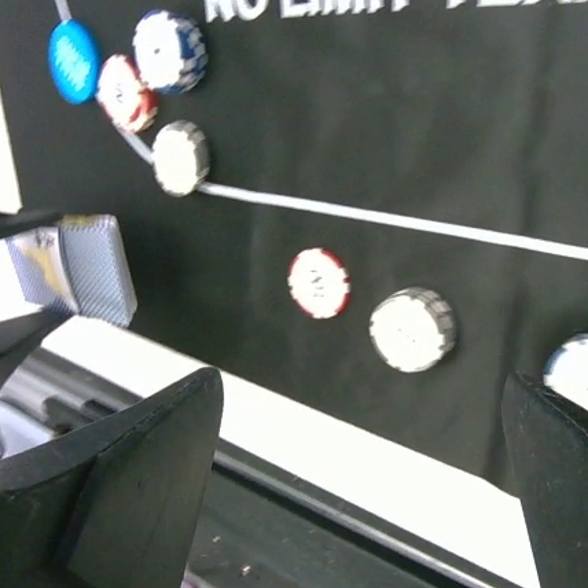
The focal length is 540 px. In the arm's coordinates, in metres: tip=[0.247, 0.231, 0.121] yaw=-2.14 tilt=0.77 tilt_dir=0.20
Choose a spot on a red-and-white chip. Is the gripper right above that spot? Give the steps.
Red-and-white chip: at (316, 275)
Spot straight below the gripper: (515, 280)
Offset right in the picture ≈ -0.113 m
Offset up in the picture ≈ -0.015 m
Picture right, in the arm's axes = (cos(yaw), sin(yaw)) = (cos(-2.14), sin(-2.14)) = (-0.539, -0.842)
Picture up, in the arm's axes = (-sin(yaw), cos(yaw)) = (0.842, -0.539)
Move = offset right * picture right + offset up * picture up = -0.113 * (-0.539, -0.842) + (-0.015) * (0.842, -0.539) = (0.048, 0.103) m
New position = tip + move = (0.247, 0.231) + (0.048, 0.103) = (0.295, 0.334) m
Length of the move = sqrt(0.048^2 + 0.103^2) = 0.114 m
Lined up (within 0.02 m)? 0.114 >= 0.02, so no
